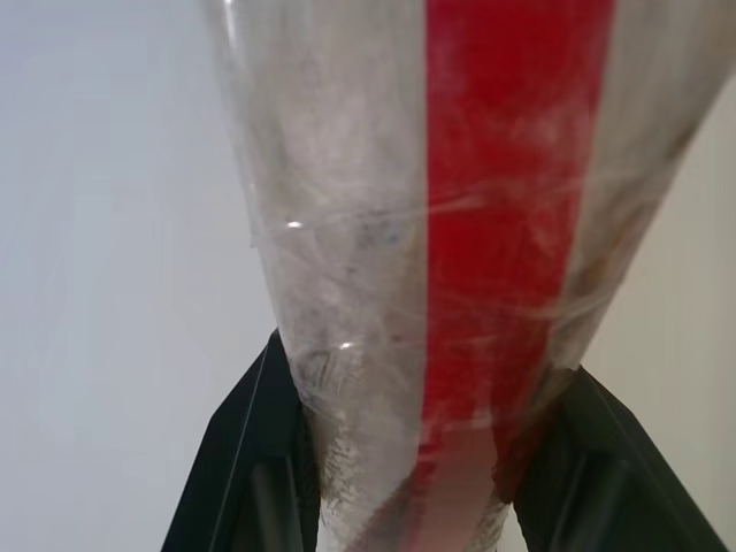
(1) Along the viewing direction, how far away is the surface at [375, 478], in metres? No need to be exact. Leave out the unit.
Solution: 0.07
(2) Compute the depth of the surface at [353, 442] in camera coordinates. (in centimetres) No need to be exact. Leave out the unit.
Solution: 7
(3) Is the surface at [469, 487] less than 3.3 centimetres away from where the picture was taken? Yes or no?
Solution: No.
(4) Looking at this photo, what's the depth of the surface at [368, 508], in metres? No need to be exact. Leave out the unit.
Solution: 0.07
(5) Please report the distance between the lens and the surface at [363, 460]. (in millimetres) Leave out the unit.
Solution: 69
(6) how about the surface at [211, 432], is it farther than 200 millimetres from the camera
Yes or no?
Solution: No.
